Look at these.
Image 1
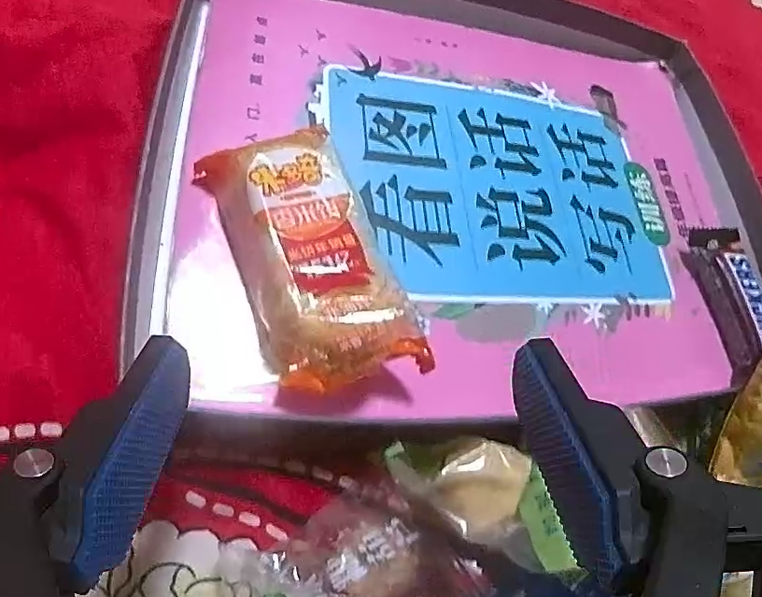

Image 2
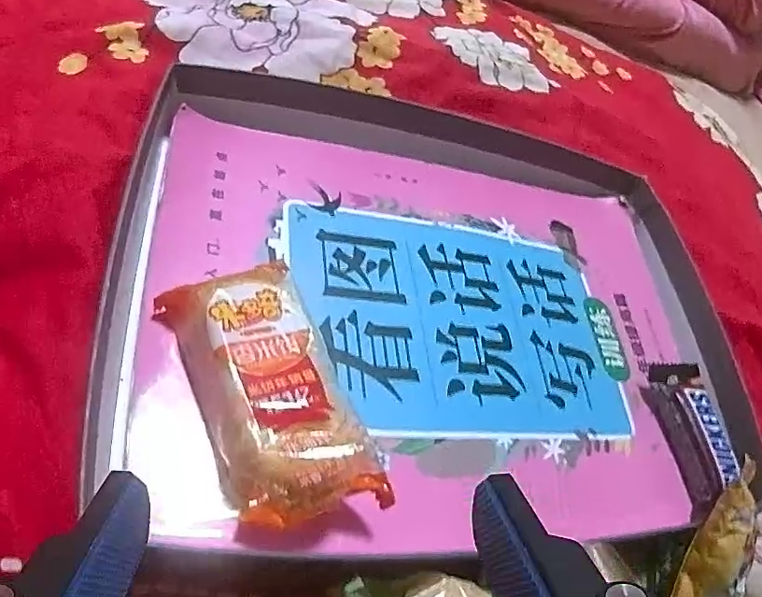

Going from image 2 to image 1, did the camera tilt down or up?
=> Down.
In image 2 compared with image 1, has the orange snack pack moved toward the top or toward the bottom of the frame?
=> Toward the bottom.
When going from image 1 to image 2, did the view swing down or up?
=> Up.
